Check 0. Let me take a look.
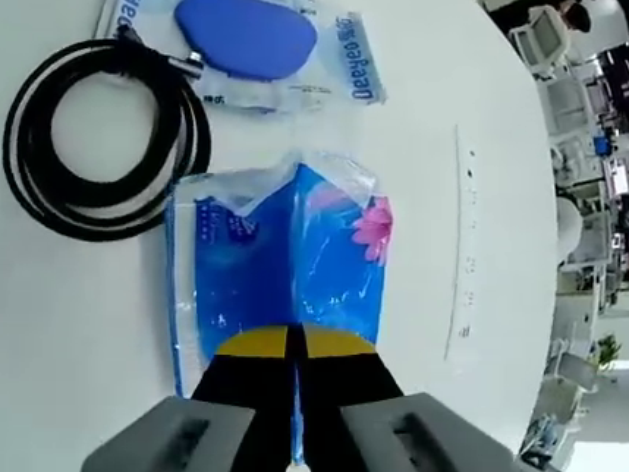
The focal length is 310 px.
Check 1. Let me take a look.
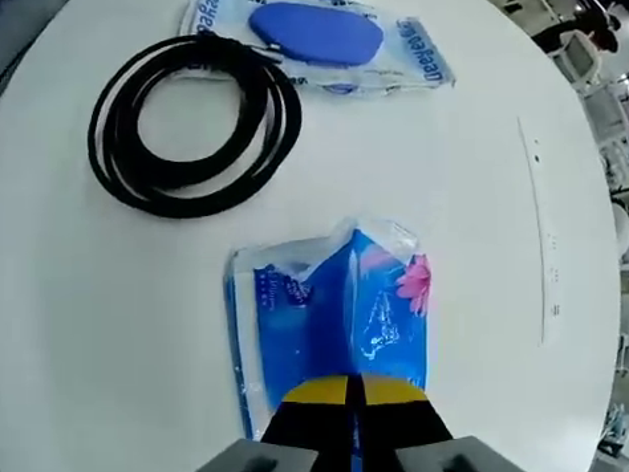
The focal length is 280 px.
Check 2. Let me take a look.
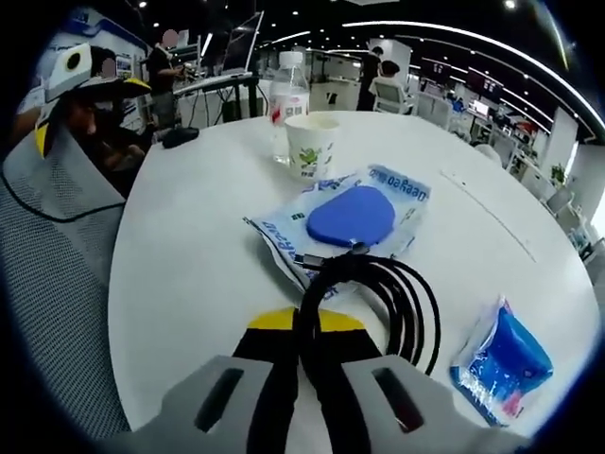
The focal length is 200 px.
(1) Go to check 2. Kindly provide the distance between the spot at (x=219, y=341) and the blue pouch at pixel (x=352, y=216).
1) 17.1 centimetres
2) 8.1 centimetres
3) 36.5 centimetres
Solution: 1)
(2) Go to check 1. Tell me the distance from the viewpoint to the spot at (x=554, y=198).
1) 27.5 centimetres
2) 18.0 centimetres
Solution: 1)
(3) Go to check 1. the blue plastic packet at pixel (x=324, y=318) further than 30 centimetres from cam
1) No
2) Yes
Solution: 1)
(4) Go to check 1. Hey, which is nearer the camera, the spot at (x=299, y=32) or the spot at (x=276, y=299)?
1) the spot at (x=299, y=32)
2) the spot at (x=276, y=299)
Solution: 2)
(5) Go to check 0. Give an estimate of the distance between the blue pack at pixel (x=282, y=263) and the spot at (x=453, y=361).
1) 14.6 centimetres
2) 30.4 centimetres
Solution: 2)
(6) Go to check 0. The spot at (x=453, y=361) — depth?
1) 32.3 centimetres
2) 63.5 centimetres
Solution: 1)
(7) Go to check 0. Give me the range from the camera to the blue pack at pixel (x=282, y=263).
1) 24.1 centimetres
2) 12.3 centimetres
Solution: 2)
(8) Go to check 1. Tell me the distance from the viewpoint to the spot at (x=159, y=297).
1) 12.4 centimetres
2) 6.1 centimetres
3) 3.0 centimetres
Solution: 1)
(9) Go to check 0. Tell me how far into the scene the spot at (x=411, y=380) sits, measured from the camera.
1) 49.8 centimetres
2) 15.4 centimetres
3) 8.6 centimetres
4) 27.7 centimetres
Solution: 4)
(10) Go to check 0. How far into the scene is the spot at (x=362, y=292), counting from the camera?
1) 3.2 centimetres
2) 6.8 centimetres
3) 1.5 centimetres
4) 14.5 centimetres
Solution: 4)
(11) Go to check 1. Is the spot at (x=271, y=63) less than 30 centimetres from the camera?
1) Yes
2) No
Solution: 1)
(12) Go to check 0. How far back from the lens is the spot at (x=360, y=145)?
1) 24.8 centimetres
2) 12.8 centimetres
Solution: 1)
